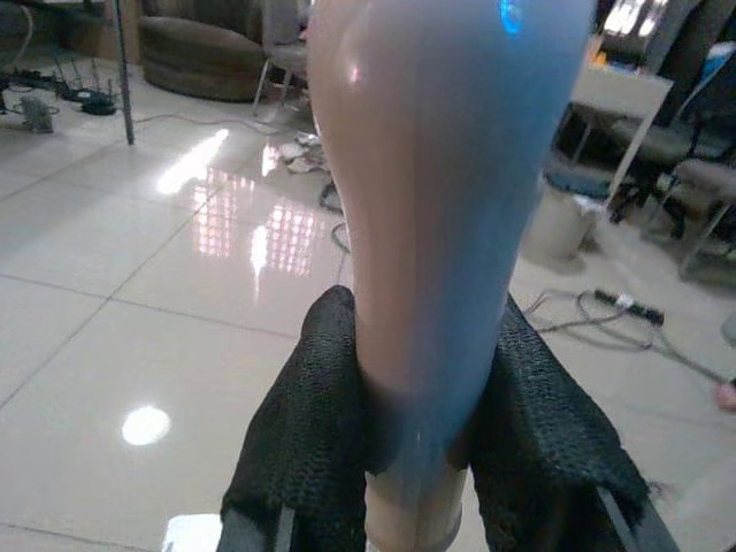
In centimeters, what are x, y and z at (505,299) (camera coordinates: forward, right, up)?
(6.1, 1.7, -0.3)

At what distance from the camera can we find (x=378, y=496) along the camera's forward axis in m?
0.08

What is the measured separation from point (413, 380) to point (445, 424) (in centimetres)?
1.0

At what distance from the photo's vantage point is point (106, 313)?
1035mm

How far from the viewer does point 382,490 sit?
0.262 feet

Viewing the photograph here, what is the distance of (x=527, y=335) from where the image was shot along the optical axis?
2.80 inches

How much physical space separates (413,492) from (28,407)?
0.98m

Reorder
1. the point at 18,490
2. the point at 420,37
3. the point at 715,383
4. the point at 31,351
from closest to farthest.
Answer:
1. the point at 420,37
2. the point at 18,490
3. the point at 31,351
4. the point at 715,383

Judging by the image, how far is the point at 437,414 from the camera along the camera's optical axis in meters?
0.07

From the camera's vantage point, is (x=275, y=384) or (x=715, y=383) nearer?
(x=275, y=384)

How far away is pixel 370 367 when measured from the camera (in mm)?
65

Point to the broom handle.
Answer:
[443,219]

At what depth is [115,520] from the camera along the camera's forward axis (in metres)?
0.70

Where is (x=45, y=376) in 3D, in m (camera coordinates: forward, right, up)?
(0.875, -0.608, -0.185)

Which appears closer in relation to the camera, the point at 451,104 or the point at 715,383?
the point at 451,104

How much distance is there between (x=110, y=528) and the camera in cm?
68.9
